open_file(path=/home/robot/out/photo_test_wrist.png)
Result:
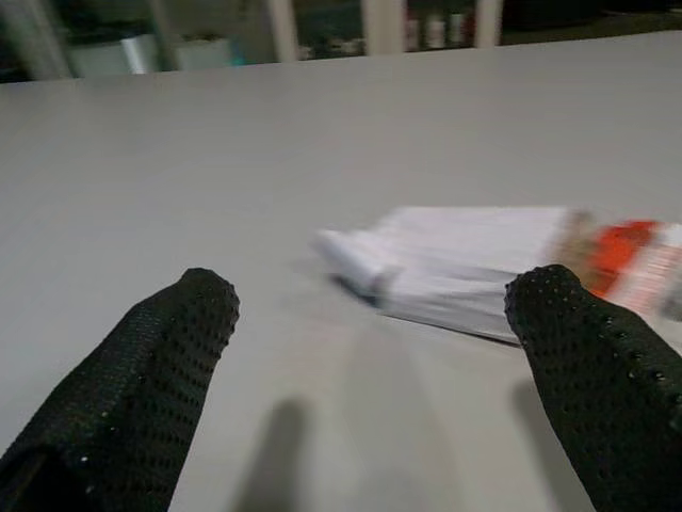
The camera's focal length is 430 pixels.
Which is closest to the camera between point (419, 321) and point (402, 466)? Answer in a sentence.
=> In this photo, of point (419, 321) and point (402, 466), the one closer to the camera is point (402, 466).
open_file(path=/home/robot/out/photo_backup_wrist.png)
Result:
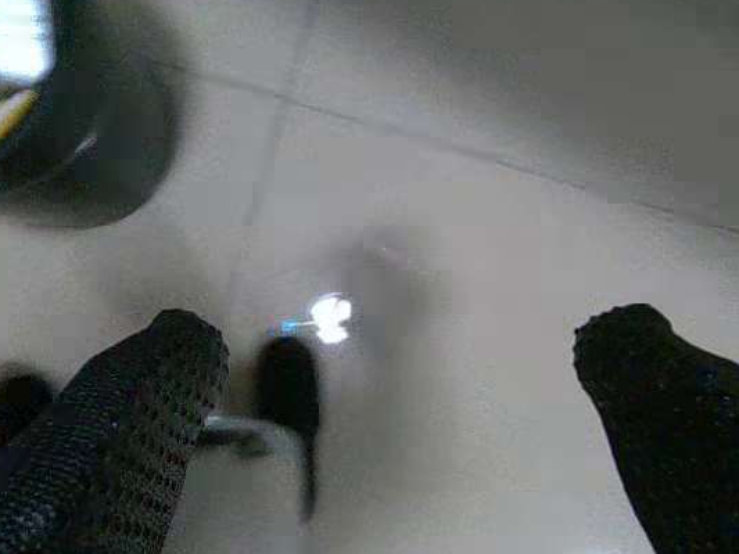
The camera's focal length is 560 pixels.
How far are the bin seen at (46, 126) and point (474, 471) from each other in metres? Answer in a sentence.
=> Going straight from the bin seen at (46, 126) to point (474, 471) covers 0.500 meters.
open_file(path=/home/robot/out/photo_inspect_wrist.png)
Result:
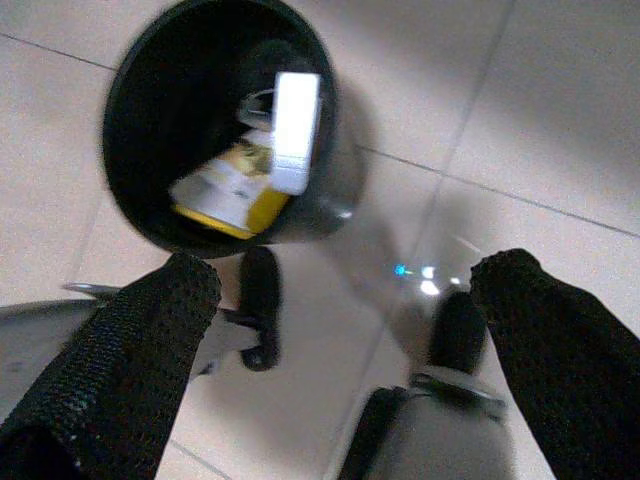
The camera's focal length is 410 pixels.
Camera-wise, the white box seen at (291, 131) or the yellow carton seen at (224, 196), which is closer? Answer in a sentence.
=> The nearer to the camera, of the white box seen at (291, 131) and the yellow carton seen at (224, 196), is the white box.
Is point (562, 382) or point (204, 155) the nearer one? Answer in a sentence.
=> Between point (562, 382) and point (204, 155), the lens is nearest to point (562, 382).
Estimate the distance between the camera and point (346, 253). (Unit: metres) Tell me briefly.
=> From the lens, point (346, 253) is about 0.596 meters away.
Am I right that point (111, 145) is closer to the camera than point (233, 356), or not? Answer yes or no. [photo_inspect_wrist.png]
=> Yes
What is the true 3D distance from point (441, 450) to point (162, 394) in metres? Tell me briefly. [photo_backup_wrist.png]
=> Between point (441, 450) and point (162, 394), the distance is 0.553 meters.
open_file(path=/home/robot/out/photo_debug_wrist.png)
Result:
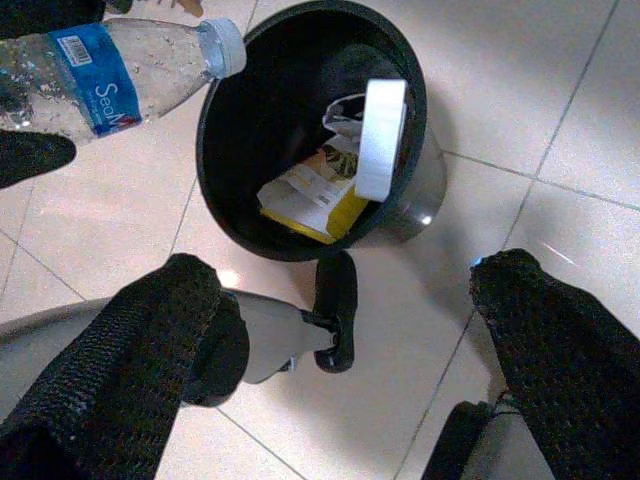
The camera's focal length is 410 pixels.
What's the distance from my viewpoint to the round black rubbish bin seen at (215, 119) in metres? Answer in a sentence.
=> From the lens, the round black rubbish bin seen at (215, 119) is about 0.453 meters away.
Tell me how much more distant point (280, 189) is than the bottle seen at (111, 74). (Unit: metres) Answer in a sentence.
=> Point (280, 189) is farther from the camera than the bottle seen at (111, 74) by 0.296 meters.
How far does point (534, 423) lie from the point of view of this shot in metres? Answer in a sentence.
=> The estimated depth of point (534, 423) from the camera is 0.076 meters.
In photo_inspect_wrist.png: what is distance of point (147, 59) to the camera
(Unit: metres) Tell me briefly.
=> The camera sees point (147, 59) at a depth of 0.406 meters.
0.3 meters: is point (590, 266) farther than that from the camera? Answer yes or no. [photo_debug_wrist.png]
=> Yes
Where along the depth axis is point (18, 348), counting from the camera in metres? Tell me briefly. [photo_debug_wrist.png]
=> The range from the camera to point (18, 348) is 0.211 meters.
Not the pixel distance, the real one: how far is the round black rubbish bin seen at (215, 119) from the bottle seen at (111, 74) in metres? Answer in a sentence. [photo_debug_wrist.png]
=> As the crow flies, the round black rubbish bin seen at (215, 119) to the bottle seen at (111, 74) is 0.269 meters.
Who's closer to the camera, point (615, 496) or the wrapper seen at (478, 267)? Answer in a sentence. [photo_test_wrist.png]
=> From the camera's viewpoint, the closer of point (615, 496) and the wrapper seen at (478, 267) is point (615, 496).
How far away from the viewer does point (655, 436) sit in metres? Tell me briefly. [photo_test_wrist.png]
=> In camera coordinates, point (655, 436) has a depth of 0.058 meters.
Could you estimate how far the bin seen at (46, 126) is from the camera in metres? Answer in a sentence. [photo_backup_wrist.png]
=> The depth at the bin seen at (46, 126) is 0.337 meters.
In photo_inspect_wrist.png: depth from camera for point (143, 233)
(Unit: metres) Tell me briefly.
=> Point (143, 233) lies at roughly 0.418 meters from the camera.
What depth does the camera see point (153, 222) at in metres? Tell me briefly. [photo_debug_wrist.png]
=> Looking through the camera, point (153, 222) is about 0.815 meters away.
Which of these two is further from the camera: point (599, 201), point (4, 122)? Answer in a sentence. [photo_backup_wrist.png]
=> Of point (599, 201) and point (4, 122), the one with the larger depth is point (599, 201).
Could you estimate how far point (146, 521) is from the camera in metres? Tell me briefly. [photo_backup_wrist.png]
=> The distance from the camera to point (146, 521) is 0.070 meters.
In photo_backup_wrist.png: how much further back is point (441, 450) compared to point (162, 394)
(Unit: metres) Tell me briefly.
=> Depth-wise, point (441, 450) exceeds point (162, 394) by 0.516 meters.
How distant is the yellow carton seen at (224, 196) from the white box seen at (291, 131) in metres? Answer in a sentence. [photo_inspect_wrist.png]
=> A string stretched from the white box seen at (291, 131) to the yellow carton seen at (224, 196) would measure 0.154 meters.
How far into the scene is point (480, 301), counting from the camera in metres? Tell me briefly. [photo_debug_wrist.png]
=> Measured from the camera, point (480, 301) is 0.100 meters away.
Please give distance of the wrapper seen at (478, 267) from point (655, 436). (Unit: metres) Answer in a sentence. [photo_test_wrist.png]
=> Measured in 3D, the distance from the wrapper seen at (478, 267) to point (655, 436) is 0.093 meters.
